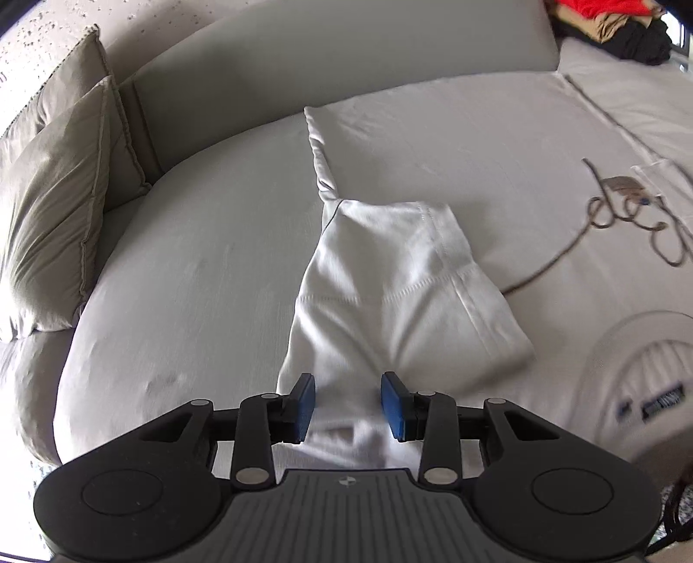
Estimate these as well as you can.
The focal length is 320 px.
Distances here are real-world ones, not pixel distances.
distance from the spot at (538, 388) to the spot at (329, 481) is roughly 5.0 inches
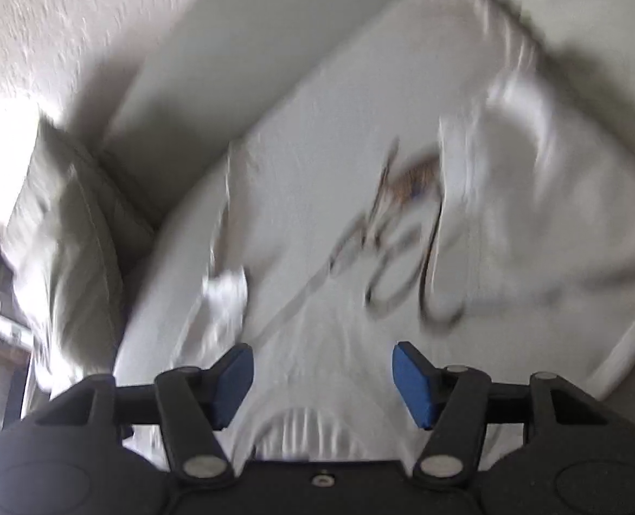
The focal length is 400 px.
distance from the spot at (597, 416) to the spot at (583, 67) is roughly 9.0 inches
